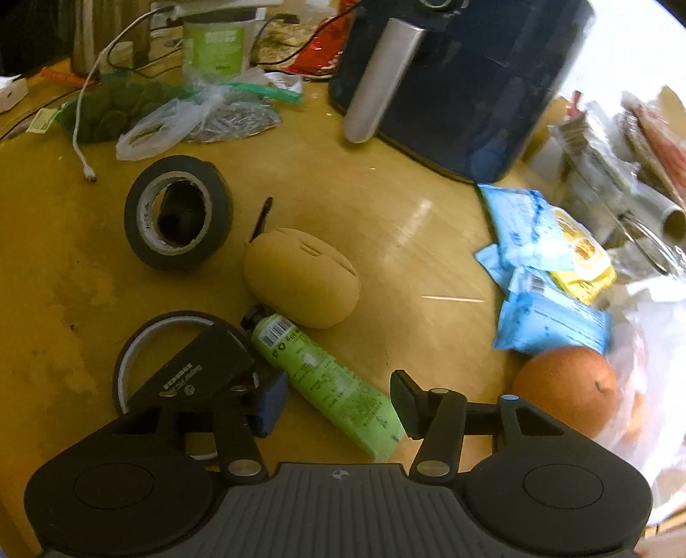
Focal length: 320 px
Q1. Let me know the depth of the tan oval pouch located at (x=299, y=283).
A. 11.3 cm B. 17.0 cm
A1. B

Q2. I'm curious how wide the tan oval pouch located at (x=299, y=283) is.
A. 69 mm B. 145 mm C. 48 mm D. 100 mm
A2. C

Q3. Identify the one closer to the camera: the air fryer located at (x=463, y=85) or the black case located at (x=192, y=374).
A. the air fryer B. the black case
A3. B

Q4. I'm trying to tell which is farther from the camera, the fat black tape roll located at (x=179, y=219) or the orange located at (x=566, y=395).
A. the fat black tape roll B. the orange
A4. A

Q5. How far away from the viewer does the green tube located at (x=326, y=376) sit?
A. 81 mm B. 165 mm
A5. B

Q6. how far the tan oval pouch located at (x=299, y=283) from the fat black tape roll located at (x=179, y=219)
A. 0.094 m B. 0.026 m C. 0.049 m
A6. A

